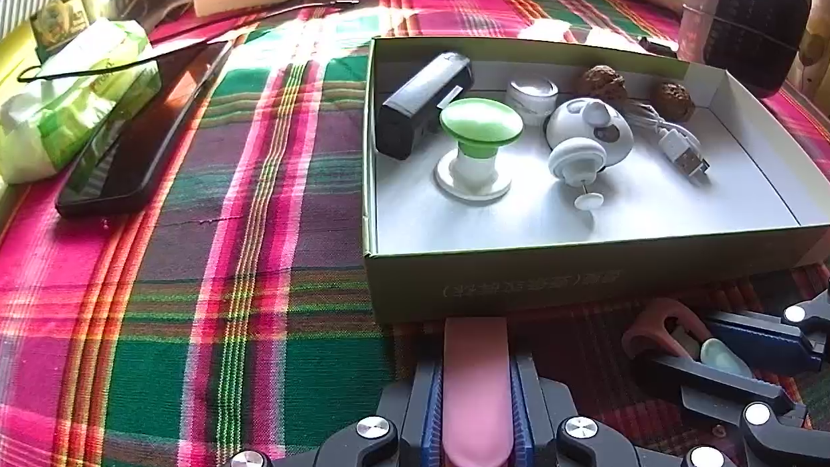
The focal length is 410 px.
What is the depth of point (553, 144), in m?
0.193
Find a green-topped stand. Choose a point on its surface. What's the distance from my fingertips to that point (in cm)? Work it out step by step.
Where the fingertips would meet: pixel (473, 350), depth ≈ 13.1 cm
Green-topped stand: pixel (480, 124), depth ≈ 15.1 cm
Ahead = object depth - fingertip depth = 15.1 - 13.1 = 2.0 cm
Right of the fingertips ≈ 0.3 cm
Down from the fingertips ≈ -7.9 cm
Straight-line distance = √(ahead² + right² + down²) = √(2.0² + 0.3² + (-7.9)²) = 8.2 cm
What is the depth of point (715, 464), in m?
0.061
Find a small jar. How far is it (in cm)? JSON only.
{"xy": [532, 97], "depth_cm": 19.7}
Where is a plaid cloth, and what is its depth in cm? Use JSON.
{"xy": [141, 348], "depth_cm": 11.1}
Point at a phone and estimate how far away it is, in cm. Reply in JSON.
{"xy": [130, 155], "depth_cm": 16.5}
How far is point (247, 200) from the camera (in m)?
0.159
